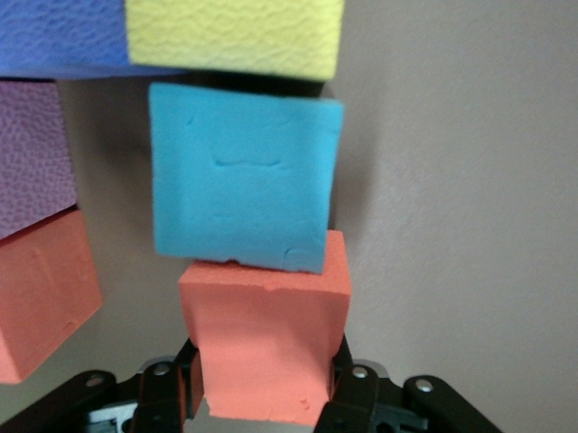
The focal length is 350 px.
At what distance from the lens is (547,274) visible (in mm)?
182

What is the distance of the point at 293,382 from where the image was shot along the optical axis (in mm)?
130

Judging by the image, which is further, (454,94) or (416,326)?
(416,326)

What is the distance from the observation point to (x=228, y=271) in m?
0.12

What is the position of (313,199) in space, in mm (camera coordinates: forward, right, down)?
(115, 7, -7)

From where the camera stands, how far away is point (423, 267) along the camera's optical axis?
0.606 ft

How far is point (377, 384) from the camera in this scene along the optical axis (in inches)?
4.35

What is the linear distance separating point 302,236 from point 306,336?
35 millimetres

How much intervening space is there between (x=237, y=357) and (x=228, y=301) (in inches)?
0.95

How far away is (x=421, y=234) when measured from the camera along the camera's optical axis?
0.585 feet

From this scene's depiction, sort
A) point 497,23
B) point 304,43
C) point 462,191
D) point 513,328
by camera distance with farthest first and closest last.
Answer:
point 513,328 → point 462,191 → point 497,23 → point 304,43

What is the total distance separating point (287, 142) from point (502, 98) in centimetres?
10.9

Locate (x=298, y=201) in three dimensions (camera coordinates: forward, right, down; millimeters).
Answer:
(115, 2, -6)

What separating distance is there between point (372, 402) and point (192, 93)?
0.10 m

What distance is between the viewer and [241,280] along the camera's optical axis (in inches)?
4.60

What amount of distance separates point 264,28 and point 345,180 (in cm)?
9.0

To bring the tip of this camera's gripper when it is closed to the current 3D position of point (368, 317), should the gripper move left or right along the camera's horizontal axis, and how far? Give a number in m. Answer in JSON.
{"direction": "right", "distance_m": 0.053}

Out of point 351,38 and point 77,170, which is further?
point 77,170

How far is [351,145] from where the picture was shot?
0.17 meters

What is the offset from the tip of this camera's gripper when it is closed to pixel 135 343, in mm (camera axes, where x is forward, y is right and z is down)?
(50, -86, 14)

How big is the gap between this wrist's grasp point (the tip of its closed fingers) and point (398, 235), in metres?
0.09

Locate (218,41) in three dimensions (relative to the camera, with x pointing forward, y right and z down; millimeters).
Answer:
(96, -20, -50)

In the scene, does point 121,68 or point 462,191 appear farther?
point 462,191

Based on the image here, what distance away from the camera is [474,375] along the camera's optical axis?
0.677 ft

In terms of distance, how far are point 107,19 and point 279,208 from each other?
2.89 inches

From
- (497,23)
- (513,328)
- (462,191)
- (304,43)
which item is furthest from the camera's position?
(513,328)

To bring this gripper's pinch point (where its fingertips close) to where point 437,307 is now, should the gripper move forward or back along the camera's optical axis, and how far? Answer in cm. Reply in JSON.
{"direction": "forward", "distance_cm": 2.8}
